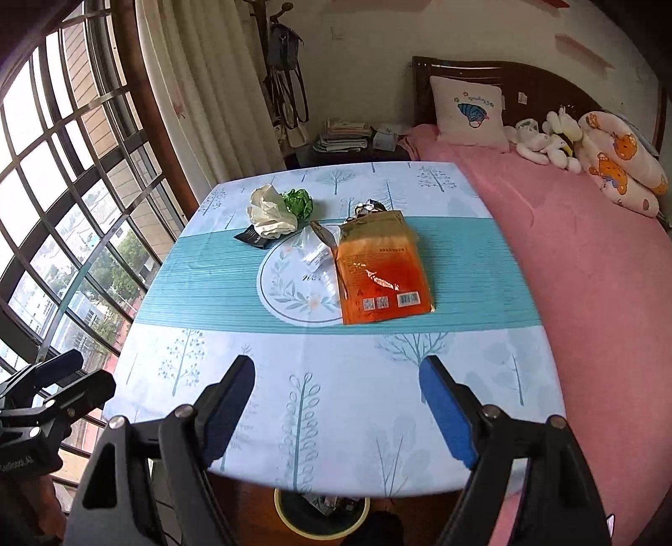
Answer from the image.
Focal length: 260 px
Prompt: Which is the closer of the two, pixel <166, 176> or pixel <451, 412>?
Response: Pixel <451, 412> is in front.

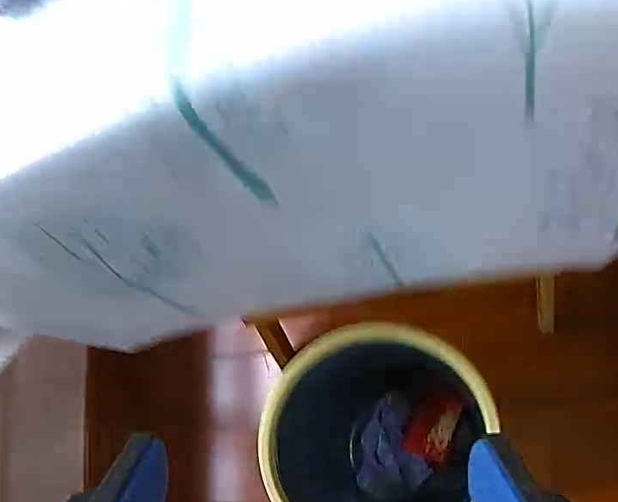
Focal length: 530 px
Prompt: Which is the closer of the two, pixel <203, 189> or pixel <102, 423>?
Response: Pixel <203, 189> is in front.

